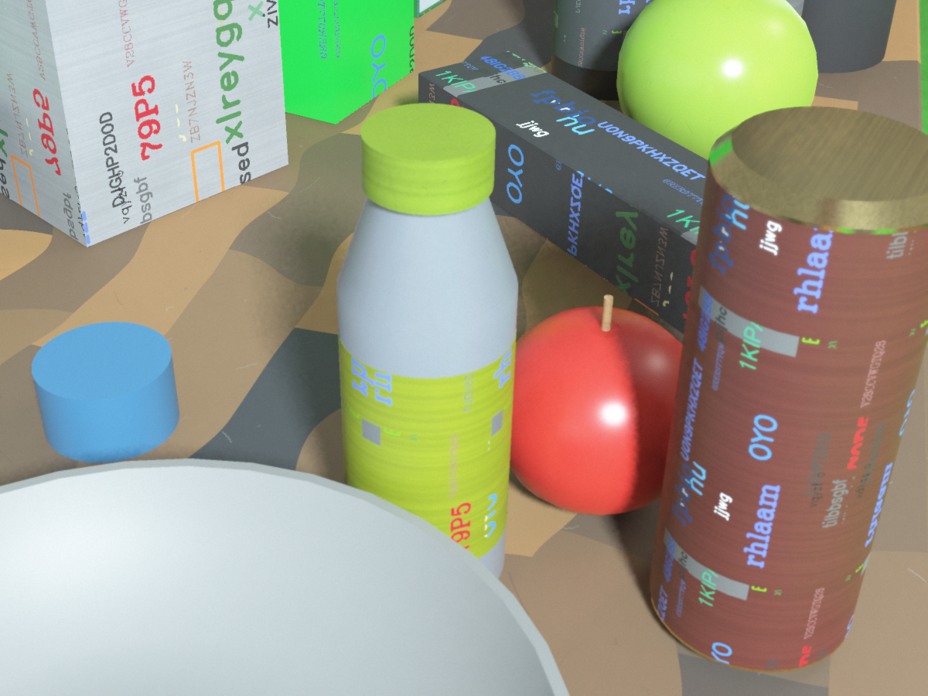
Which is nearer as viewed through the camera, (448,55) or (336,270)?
(336,270)

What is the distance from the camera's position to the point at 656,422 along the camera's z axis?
0.34 meters

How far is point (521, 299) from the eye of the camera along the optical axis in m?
0.47

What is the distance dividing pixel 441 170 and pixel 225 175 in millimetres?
273

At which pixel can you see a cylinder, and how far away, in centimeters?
(106,391), 37.8 centimeters

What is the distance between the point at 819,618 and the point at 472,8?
48.6 cm

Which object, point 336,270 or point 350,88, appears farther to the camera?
point 350,88

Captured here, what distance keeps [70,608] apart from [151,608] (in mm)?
19

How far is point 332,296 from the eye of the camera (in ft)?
1.53

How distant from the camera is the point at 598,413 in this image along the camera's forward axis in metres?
0.34

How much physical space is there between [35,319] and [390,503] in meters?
0.19

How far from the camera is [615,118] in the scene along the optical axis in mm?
511

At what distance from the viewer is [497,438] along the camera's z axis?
318mm

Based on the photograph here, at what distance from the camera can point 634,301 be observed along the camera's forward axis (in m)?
0.47

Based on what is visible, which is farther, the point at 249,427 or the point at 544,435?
the point at 249,427

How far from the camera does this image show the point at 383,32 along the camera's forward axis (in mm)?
603

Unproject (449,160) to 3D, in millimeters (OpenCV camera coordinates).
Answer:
(-3, -40, 274)

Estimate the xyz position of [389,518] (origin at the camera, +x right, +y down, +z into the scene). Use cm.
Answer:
(-1.8, 4.1, 31.1)
